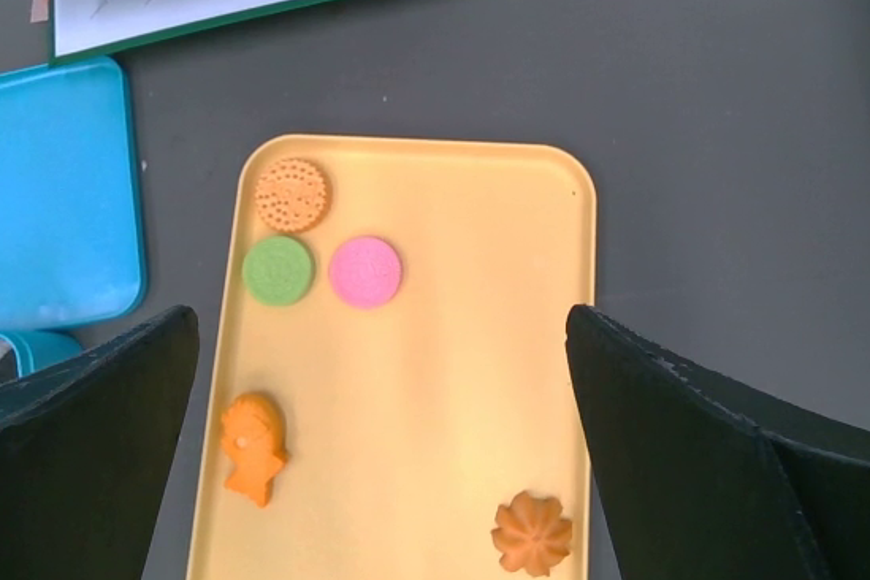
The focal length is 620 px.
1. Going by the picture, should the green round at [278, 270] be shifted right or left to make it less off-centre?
Right
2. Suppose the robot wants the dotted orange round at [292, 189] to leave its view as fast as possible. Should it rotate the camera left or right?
Right
